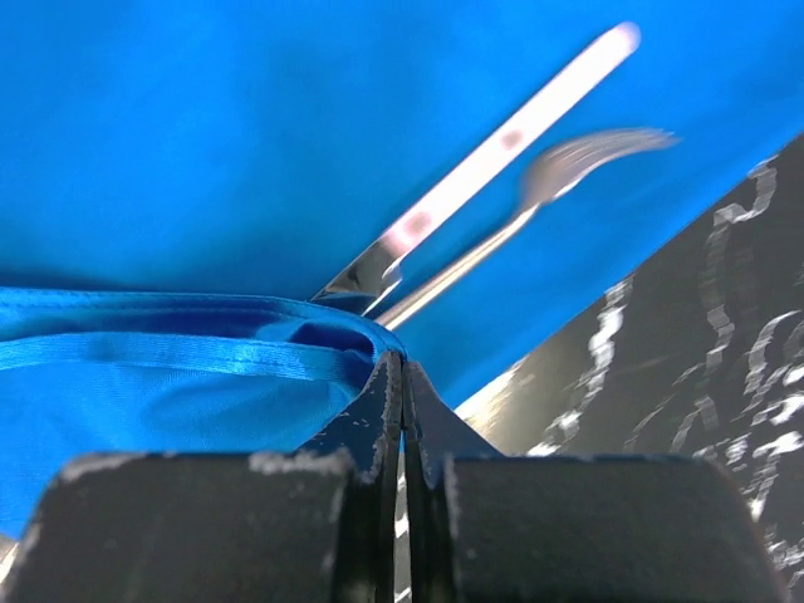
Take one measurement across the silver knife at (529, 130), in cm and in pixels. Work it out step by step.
Actual size ≈ 14.7 cm
Edge pixels: (352, 293), (638, 31)
Size in the image = √((638 − 352)² + (293 − 31)²) = 388 px
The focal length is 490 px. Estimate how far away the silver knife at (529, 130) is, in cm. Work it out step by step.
Distance = focal length × actual size / size in the image = 490 × 14.7 / 388 = 18.6 cm
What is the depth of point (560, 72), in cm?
18.1
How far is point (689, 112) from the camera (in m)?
0.191
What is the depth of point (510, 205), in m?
0.187
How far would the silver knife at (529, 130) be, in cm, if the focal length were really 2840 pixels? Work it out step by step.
Distance = focal length × actual size / size in the image = 2840 × 14.7 / 388 = 107.6 cm
